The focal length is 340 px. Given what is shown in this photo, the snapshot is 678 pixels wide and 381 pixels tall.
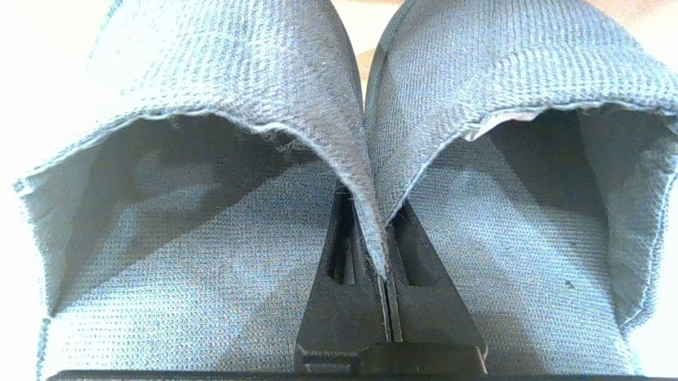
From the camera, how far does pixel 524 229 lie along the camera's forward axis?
14.0 centimetres

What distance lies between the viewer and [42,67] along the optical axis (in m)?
0.436
